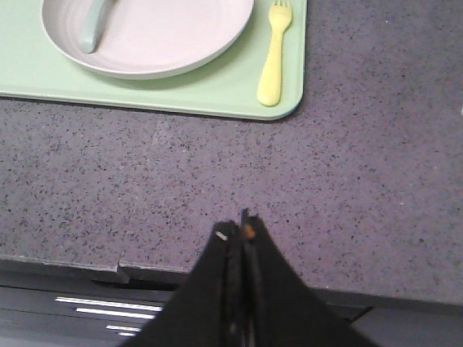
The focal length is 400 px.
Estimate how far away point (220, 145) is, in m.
0.361
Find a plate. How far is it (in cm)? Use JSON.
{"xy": [182, 8], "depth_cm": 45.8}
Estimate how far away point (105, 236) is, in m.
0.317
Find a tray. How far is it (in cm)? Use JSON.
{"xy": [17, 63], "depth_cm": 41.7}
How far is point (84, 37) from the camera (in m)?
0.423
